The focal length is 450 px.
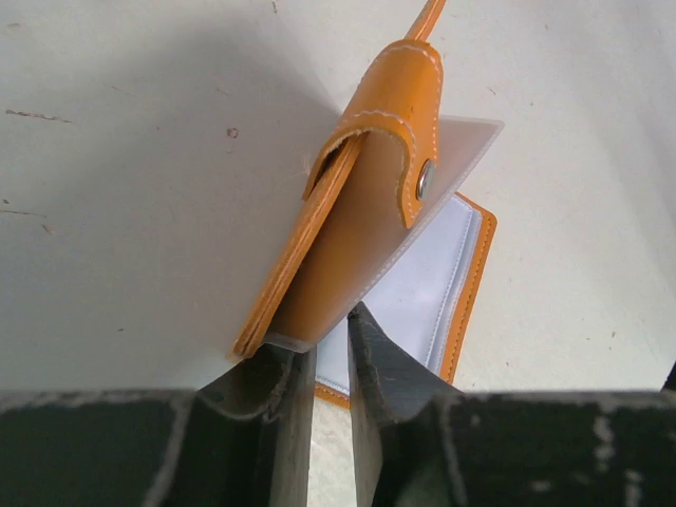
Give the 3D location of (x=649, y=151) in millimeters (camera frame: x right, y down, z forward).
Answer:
(214, -70, 310)

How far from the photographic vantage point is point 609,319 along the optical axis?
259 millimetres

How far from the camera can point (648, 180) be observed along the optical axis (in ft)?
0.996

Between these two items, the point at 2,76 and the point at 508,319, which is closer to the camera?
the point at 2,76

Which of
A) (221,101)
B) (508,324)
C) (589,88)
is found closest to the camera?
(221,101)

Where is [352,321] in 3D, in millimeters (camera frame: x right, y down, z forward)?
(4, 19, 124)

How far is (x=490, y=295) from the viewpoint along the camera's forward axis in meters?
0.212

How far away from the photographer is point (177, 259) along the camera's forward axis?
0.468ft

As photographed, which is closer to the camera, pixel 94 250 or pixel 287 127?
pixel 94 250

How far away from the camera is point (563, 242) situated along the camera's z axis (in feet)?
0.808

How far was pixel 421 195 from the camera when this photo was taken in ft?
0.366

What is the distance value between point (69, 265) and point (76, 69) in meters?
0.060

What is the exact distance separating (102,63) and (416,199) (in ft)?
0.350

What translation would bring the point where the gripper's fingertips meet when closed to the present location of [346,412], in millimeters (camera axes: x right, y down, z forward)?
(5, 40, 16)

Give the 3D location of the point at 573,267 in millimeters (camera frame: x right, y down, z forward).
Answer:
(129, 8, 248)

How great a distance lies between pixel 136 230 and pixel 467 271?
0.443 feet

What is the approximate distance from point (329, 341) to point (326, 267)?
0.059 metres

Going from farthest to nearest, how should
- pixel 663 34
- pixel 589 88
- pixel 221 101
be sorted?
pixel 663 34 > pixel 589 88 > pixel 221 101

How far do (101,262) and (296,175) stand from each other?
2.83 inches

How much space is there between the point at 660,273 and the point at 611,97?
4.69 inches

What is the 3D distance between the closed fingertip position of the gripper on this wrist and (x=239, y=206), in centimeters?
4.7

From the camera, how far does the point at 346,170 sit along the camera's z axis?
103 millimetres

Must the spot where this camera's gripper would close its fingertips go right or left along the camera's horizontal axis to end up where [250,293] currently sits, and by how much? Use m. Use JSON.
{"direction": "left", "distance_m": 0.027}

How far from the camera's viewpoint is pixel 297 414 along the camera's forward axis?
82 mm

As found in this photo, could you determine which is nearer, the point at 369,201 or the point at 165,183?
the point at 369,201

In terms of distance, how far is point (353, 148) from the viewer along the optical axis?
0.341ft

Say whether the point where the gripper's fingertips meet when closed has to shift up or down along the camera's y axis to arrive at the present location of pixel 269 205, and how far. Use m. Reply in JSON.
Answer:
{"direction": "up", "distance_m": 0.035}
